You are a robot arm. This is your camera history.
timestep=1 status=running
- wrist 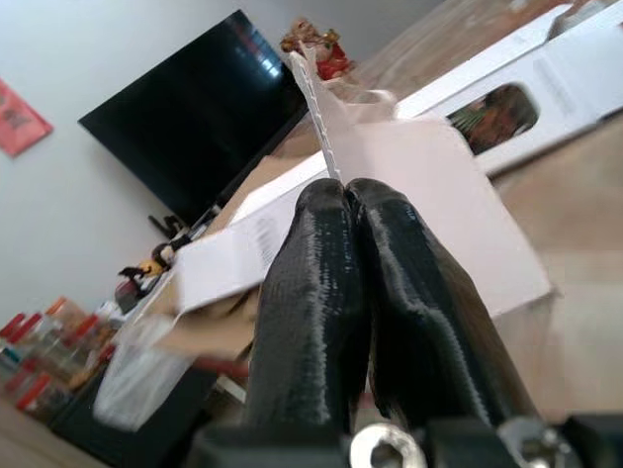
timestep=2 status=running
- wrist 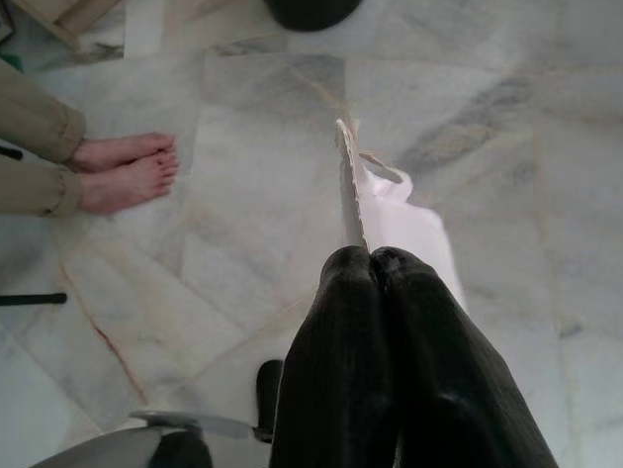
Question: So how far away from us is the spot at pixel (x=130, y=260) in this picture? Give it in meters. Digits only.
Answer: 0.854

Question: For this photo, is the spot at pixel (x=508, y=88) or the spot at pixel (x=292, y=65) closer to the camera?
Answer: spot at pixel (x=508, y=88)

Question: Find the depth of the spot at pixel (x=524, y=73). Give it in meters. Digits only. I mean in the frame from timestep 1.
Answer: 0.208

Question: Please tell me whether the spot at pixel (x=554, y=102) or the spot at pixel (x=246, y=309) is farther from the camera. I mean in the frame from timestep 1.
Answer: spot at pixel (x=246, y=309)

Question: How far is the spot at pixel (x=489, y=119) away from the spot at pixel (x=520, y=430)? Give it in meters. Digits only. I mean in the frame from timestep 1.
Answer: 0.184

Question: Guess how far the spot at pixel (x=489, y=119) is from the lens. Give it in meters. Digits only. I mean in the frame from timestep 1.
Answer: 0.209

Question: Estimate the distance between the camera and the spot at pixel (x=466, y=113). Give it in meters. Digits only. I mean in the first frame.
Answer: 0.219

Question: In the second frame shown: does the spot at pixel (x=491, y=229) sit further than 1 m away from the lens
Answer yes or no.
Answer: No.

